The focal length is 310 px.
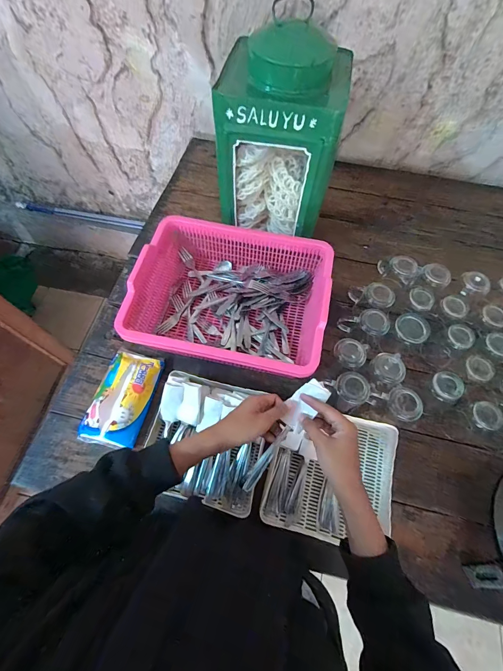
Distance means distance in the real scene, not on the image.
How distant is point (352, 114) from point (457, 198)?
0.428 metres

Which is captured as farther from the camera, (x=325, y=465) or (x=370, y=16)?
(x=370, y=16)

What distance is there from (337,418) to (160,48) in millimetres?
1081

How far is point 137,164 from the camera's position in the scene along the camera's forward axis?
48.59 inches

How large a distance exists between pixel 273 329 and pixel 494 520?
1.596 ft

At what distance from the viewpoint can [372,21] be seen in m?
0.698

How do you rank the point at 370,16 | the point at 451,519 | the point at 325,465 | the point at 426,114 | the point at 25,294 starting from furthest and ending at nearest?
the point at 25,294 → the point at 426,114 → the point at 370,16 → the point at 451,519 → the point at 325,465

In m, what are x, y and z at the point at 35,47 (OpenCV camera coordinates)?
(-0.639, -0.854, 0.917)

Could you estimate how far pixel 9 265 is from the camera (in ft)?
4.144

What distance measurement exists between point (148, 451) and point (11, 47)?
1.295 metres

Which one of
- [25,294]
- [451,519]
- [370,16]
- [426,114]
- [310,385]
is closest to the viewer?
[310,385]

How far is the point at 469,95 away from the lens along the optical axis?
2.576 ft

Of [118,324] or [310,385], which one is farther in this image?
[118,324]

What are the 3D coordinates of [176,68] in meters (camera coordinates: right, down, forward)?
(-0.218, -0.779, 0.904)

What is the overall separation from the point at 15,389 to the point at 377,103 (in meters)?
1.394

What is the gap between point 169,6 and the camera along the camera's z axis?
0.772m

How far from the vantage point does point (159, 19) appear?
2.630 ft

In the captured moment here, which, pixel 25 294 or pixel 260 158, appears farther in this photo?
pixel 25 294

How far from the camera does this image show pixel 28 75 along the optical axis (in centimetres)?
100.0

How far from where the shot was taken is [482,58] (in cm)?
71.6

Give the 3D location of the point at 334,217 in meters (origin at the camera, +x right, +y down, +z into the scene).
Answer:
(0.234, -0.335, 0.875)

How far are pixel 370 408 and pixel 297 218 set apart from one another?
442mm

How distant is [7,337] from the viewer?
968 millimetres
